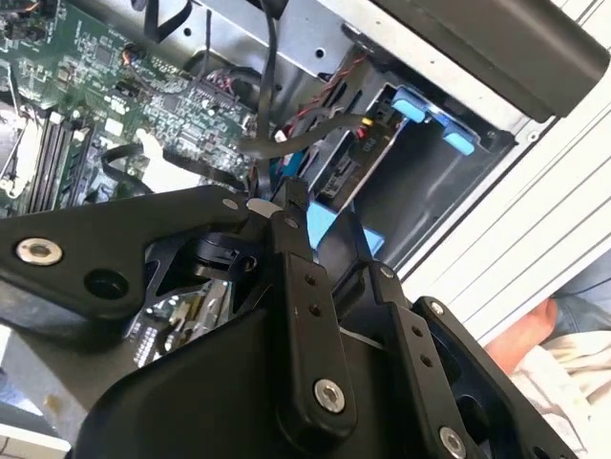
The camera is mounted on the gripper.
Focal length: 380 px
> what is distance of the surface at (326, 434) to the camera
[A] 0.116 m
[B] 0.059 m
[B]
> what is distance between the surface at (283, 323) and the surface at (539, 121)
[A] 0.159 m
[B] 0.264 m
[A]
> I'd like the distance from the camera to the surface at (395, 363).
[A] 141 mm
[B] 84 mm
[B]
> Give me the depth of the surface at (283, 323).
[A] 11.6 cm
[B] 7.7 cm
[B]
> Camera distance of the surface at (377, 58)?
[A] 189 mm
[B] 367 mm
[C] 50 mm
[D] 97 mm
[A]
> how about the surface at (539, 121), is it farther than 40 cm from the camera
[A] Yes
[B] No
[B]
